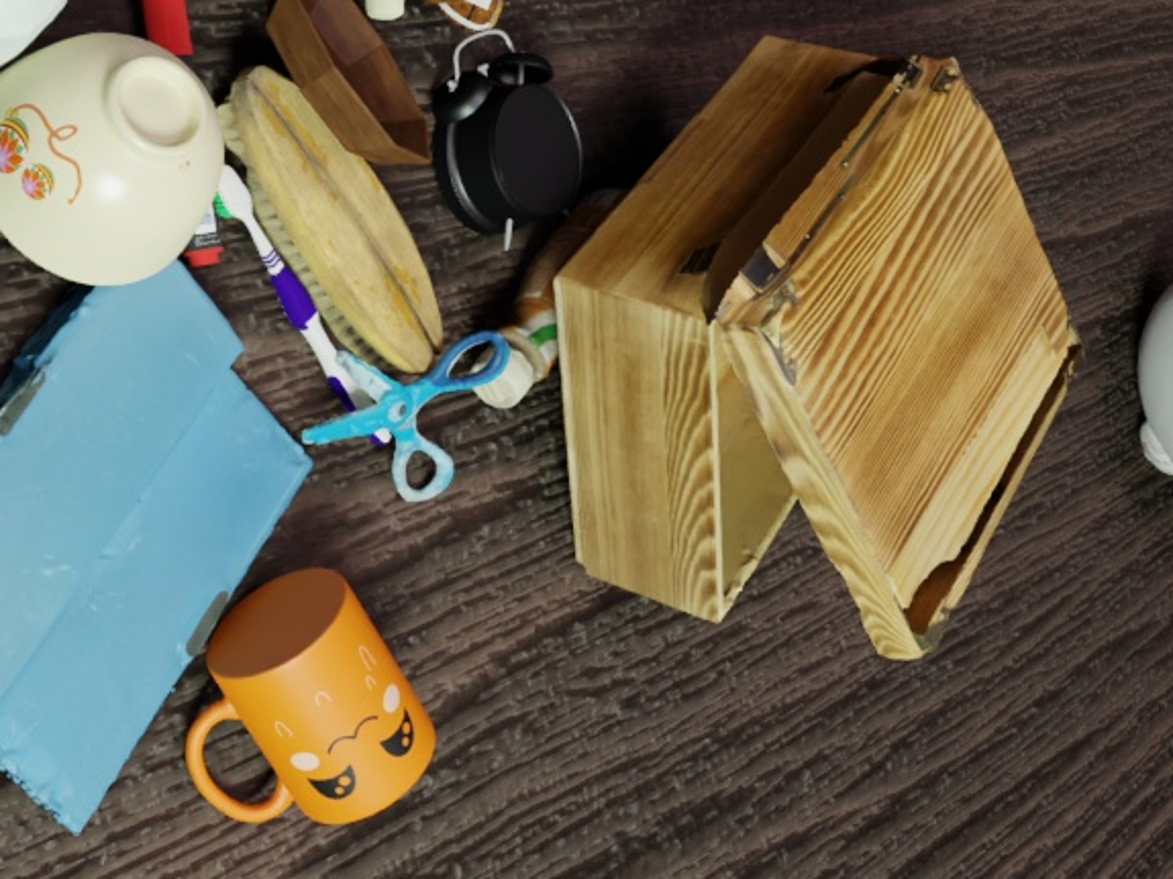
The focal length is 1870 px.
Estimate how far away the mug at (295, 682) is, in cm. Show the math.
Edge pixels: (322, 568), (322, 824)
Real size across the line of sight ≈ 12.5 cm
Size in pixels = 824 - 568 = 256 px
Depth = focal length × real size / size in pixels = 1870 × 12.5 / 256 = 91.3 cm
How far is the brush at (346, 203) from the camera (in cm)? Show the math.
Edge pixels: (239, 76), (428, 370)
Real size across the line of sight ≈ 18.2 cm
Size in pixels = √((428 - 239)² + (370 - 76)²) = 350 px
Depth = focal length × real size / size in pixels = 1870 × 18.2 / 350 = 97.2 cm
